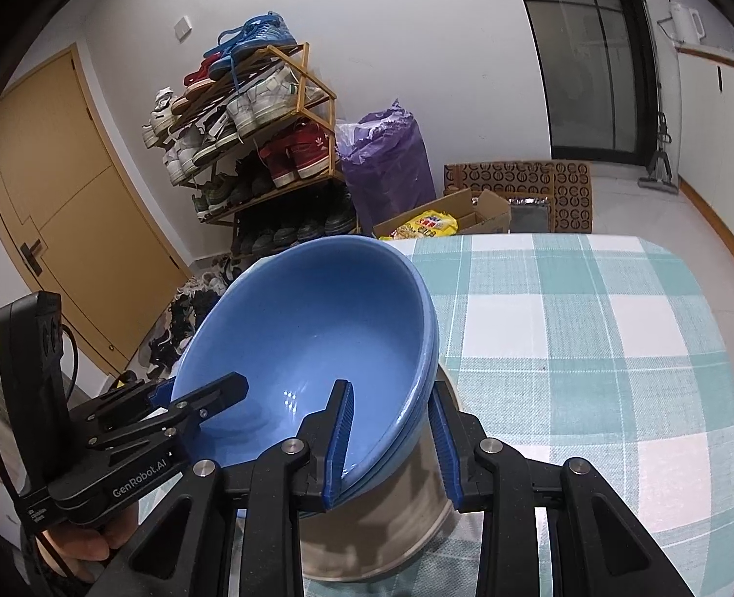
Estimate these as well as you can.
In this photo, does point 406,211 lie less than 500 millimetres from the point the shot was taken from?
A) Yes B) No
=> B) No
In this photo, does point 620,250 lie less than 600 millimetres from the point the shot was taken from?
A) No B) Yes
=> B) Yes
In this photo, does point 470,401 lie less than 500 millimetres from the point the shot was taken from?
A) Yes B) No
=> A) Yes
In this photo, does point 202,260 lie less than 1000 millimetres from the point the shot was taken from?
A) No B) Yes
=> A) No
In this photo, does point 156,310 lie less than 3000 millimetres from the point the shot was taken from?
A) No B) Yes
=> B) Yes
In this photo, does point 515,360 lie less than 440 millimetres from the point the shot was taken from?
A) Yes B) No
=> A) Yes
